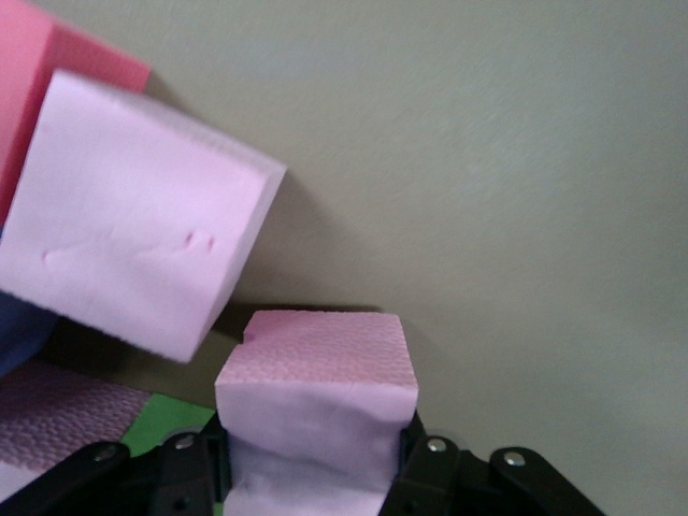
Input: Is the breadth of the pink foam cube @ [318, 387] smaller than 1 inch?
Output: no
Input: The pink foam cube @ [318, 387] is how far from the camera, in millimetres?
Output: 120
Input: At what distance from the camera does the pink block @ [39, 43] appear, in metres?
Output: 0.102
